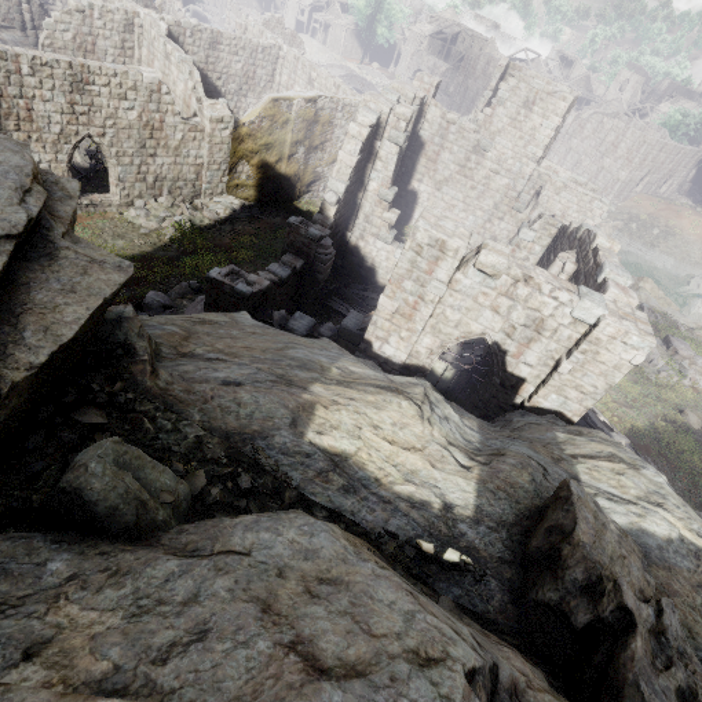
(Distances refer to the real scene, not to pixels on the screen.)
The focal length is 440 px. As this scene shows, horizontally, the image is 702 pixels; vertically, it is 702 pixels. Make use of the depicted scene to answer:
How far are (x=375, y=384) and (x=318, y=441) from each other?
162 centimetres

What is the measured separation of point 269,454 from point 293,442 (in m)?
0.32

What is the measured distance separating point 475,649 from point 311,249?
1509 centimetres

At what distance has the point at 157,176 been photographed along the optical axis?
22.5 meters

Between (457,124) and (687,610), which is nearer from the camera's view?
(687,610)

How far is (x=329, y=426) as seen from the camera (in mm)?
5532

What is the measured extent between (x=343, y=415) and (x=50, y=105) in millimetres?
20203

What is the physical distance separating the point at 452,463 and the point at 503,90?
30146 mm

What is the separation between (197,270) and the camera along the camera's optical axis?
2036cm

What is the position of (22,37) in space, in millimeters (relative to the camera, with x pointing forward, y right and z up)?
(36071, -25829, 24753)

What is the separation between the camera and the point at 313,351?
764 centimetres

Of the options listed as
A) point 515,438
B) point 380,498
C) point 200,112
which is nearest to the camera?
point 380,498

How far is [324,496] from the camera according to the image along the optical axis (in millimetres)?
4914

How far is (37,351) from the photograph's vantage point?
12.3 ft

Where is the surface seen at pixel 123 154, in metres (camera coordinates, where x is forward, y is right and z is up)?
(20.94, -10.50, 9.10)

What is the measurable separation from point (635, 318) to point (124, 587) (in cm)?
1094

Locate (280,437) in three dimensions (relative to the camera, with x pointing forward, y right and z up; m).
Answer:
(5.19, -0.82, -1.00)

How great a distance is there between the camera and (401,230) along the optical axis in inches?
1142

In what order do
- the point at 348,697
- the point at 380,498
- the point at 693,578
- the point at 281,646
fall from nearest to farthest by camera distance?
the point at 348,697, the point at 281,646, the point at 380,498, the point at 693,578

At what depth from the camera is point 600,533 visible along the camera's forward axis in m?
4.81

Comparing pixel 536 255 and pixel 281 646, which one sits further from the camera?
pixel 536 255

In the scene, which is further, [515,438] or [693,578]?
[515,438]

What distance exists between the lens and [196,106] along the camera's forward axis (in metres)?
23.2
